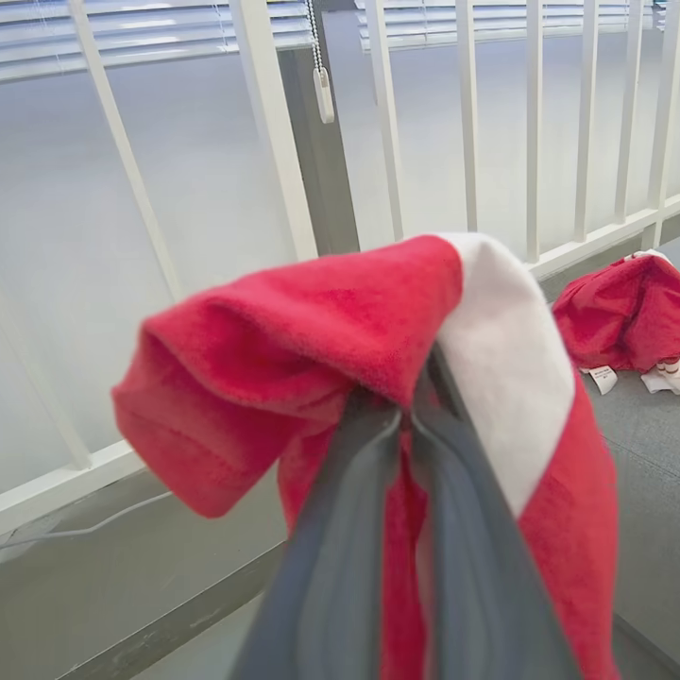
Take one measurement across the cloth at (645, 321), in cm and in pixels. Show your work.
Actual size ≈ 12.1 cm
Edge pixels: (624, 258), (659, 363)
Size in pixels = √((659 − 624)² + (363 − 258)²) = 111 px
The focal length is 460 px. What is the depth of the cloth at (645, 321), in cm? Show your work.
Distance = focal length × actual size ÷ size in pixels = 460 × 12.1 ÷ 111 = 50.1 cm
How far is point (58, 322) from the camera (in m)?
0.79
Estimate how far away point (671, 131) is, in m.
1.30
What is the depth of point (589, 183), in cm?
113.5
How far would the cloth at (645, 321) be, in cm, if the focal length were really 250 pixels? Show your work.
Distance = focal length × actual size ÷ size in pixels = 250 × 12.1 ÷ 111 = 27.3 cm
